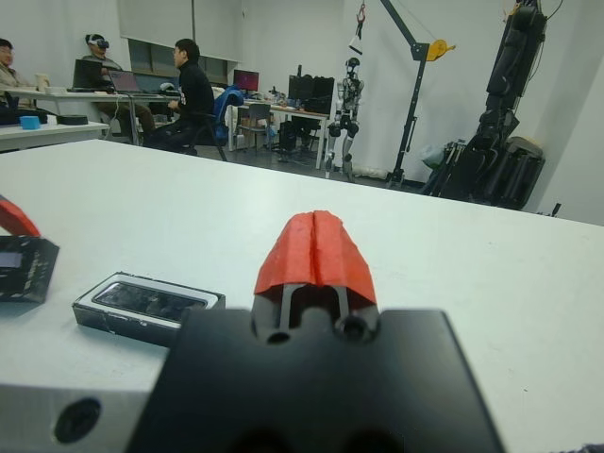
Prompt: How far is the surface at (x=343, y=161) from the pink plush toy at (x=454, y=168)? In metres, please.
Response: I can't tell, because I don't see any pink plush toy.

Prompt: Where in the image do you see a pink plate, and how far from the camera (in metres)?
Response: This photo doesn't show any pink plate.

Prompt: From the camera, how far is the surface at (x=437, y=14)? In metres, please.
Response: Roughly 2.61 meters.

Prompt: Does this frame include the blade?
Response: No

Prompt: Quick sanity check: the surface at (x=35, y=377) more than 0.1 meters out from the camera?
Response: Yes

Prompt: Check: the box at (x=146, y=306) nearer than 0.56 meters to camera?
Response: Yes

